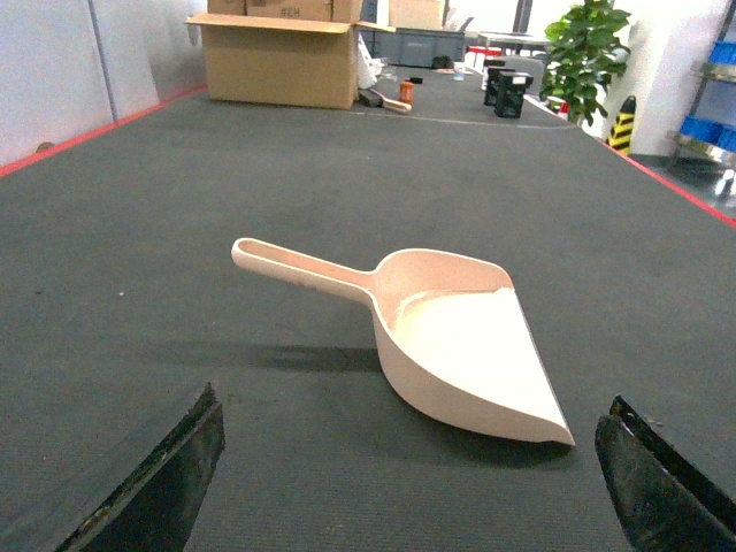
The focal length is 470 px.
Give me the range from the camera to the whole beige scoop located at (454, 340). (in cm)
It's roughly 44.8 centimeters from the lens.
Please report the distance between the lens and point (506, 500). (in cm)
Estimated at 30.9 centimeters.
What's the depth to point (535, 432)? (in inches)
Depth: 13.4 inches.
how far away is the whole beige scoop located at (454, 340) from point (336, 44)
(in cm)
I'd say 124.0 centimeters.
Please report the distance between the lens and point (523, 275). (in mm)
Looks like 587 millimeters.
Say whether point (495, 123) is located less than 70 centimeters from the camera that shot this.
no
